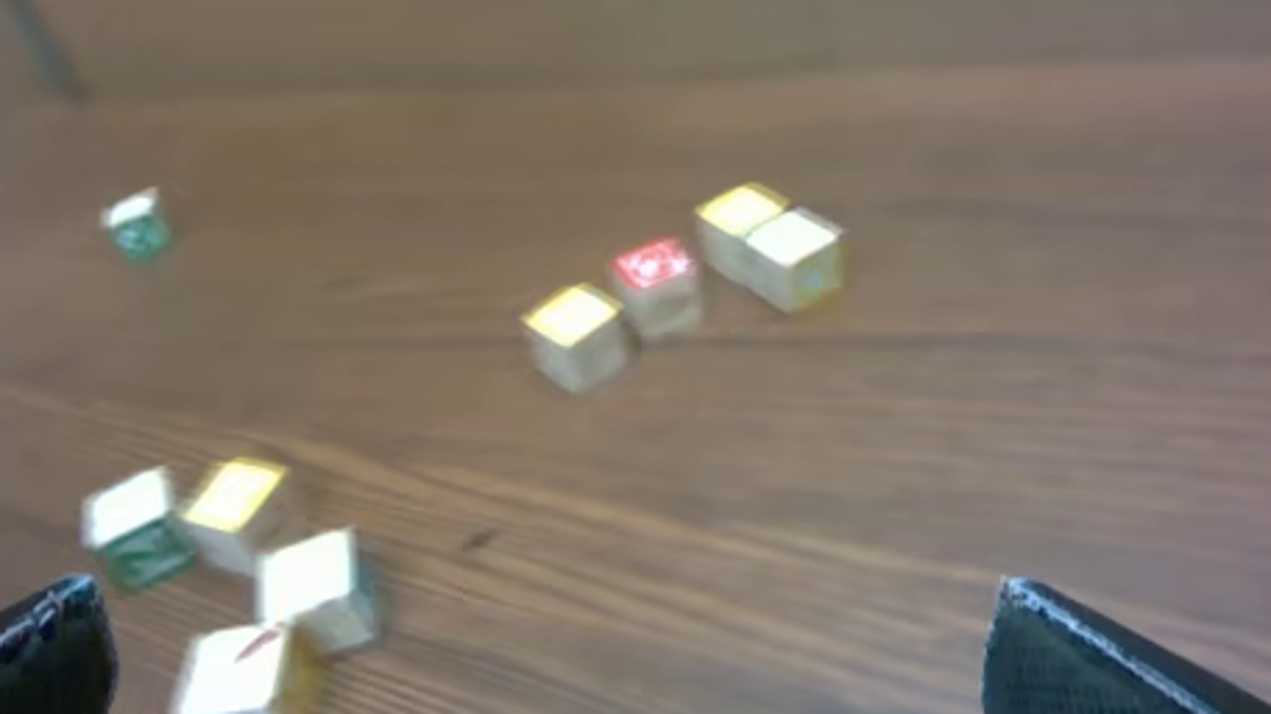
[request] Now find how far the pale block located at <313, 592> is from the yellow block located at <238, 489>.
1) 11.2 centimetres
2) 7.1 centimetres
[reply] 2)
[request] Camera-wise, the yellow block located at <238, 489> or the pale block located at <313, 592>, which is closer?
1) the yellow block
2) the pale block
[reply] 2)
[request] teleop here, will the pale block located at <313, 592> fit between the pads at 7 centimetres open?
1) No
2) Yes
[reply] 2)
